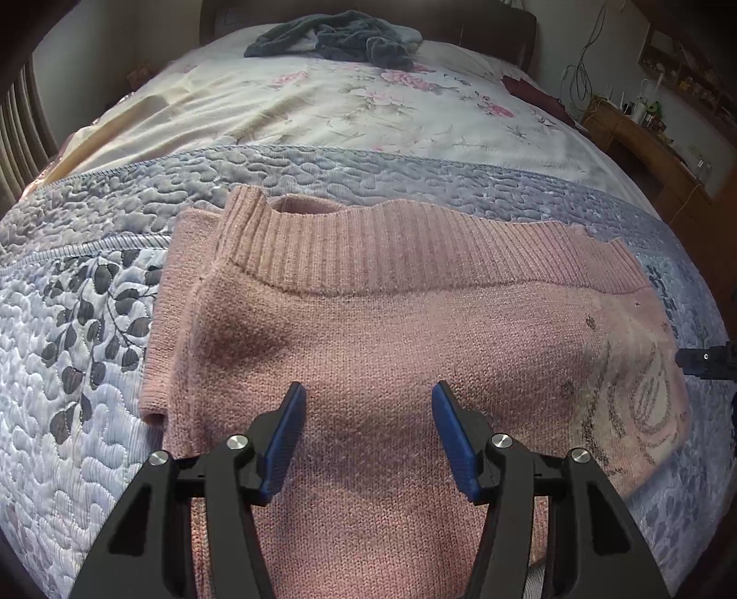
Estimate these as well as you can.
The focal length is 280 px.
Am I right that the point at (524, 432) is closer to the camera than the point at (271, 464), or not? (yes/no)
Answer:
no
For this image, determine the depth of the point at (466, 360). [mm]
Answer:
147 millimetres
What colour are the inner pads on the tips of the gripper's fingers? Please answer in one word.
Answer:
Blue
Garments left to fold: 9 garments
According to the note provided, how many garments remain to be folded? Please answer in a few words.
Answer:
9 garments
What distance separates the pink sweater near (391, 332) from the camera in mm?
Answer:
154 millimetres
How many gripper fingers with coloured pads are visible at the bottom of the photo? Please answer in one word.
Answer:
Two
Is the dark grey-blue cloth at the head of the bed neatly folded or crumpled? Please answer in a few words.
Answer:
It is crumpled.
